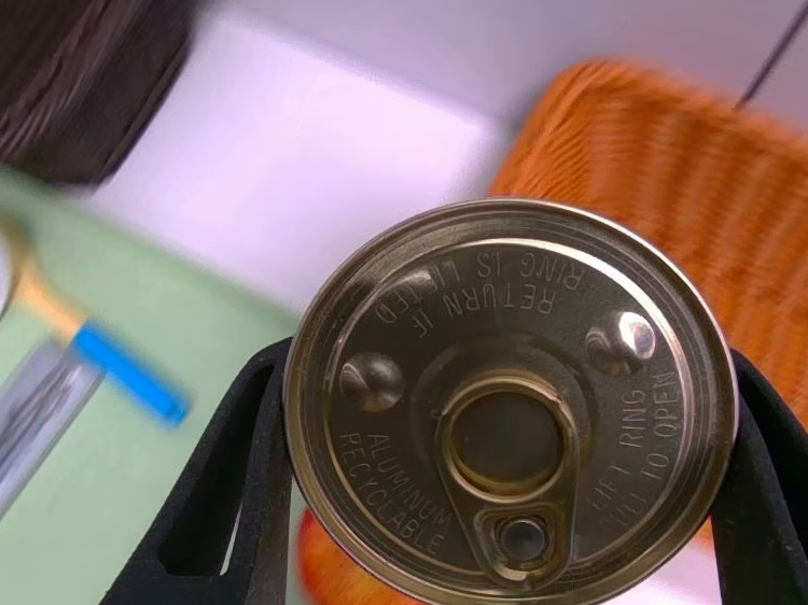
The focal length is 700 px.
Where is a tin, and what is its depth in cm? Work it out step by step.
Location: (513, 378)
Opposite edges: (286, 408), (736, 408)
Size in the image = 736 - 286 = 450 px
True size ~ 6.7 cm
Distance = focal length * true size / size in the image = 700 * 6.7 / 450 = 10.4 cm
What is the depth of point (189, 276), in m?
0.382
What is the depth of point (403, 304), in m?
0.102
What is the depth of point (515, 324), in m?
0.100
